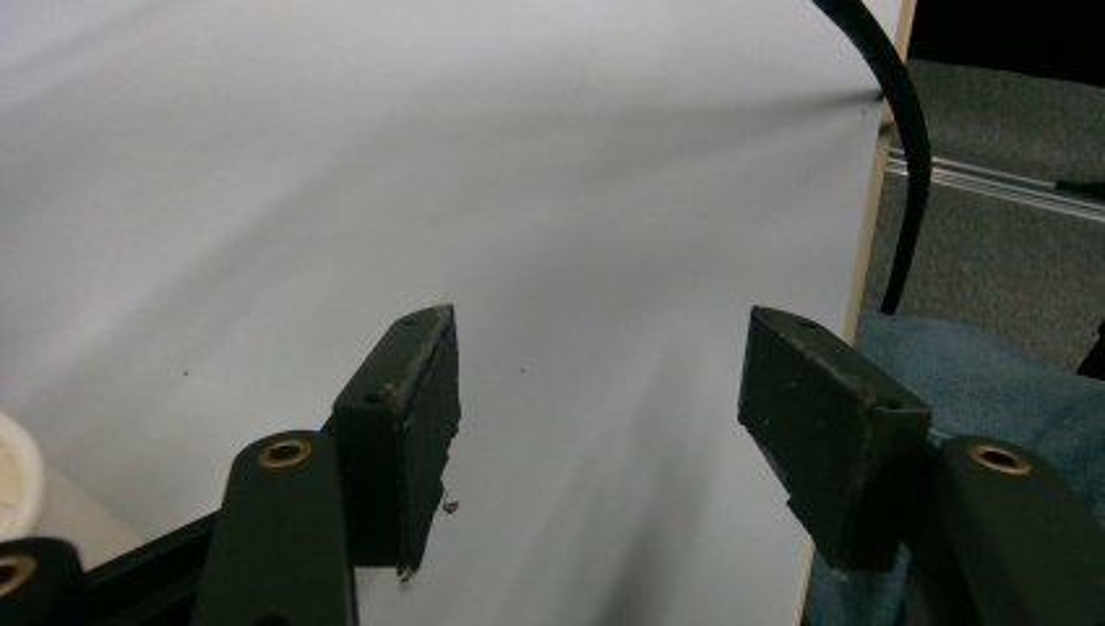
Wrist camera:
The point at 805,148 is 0.000 meters above the table.
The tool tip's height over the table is 0.045 meters.
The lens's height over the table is 0.139 meters.
